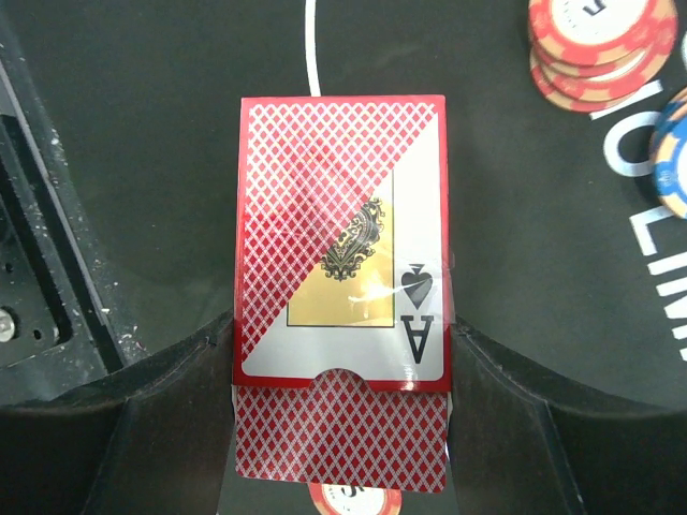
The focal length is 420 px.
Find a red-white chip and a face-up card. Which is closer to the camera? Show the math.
Red-white chip: pixel (333, 499), depth: about 17.7 cm
Face-up card: pixel (345, 287), depth: about 12.2 cm
Comparison: 12.2 < 17.7
Closer to the camera: face-up card
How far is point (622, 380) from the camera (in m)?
0.16
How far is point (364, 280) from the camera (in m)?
0.12
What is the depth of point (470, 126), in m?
0.16
